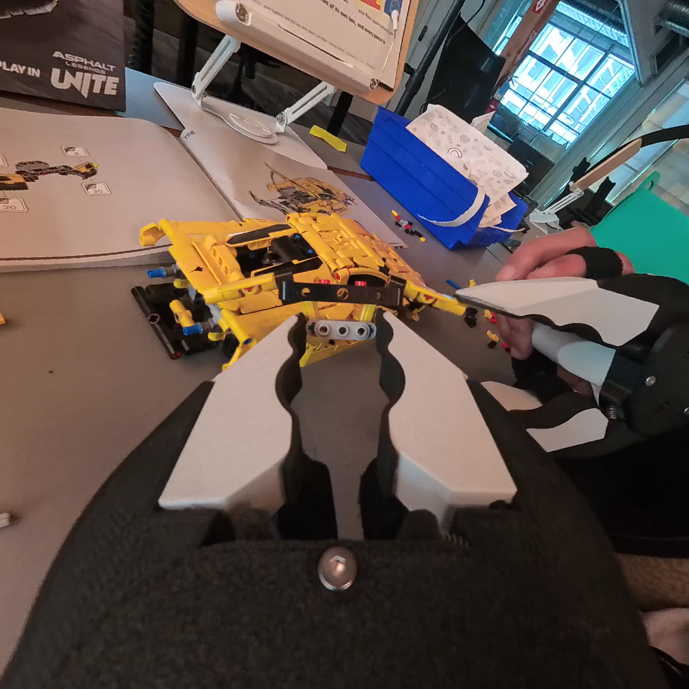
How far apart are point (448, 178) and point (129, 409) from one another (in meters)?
0.544

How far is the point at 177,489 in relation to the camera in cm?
6.5

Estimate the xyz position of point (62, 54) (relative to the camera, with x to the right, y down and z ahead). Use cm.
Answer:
(-25.3, -26.1, 29.1)

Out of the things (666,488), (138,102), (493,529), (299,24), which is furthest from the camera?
(138,102)

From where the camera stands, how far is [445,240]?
56.0cm

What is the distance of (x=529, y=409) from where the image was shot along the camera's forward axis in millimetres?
185

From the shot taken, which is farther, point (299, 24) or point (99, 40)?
point (299, 24)

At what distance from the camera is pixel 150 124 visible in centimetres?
32.9

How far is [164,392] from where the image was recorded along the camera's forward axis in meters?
0.183

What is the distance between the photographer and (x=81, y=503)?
5.39 inches

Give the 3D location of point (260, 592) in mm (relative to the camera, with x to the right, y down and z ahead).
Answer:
(-12, 36, 47)

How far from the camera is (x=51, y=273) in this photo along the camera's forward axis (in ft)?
0.649

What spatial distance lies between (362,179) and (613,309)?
21.09 inches

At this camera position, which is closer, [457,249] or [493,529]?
[493,529]

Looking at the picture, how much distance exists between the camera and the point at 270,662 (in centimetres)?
4.1

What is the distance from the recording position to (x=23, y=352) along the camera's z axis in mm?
164

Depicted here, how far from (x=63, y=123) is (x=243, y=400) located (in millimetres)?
361

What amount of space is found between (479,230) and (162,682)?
23.78 inches

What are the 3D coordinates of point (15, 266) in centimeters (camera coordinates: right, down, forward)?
(-18.9, -4.5, 18.6)

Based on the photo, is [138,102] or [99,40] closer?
[99,40]

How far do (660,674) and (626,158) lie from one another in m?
1.808

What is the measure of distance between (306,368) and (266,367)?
0.145 m

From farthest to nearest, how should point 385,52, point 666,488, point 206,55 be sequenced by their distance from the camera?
1. point 206,55
2. point 385,52
3. point 666,488
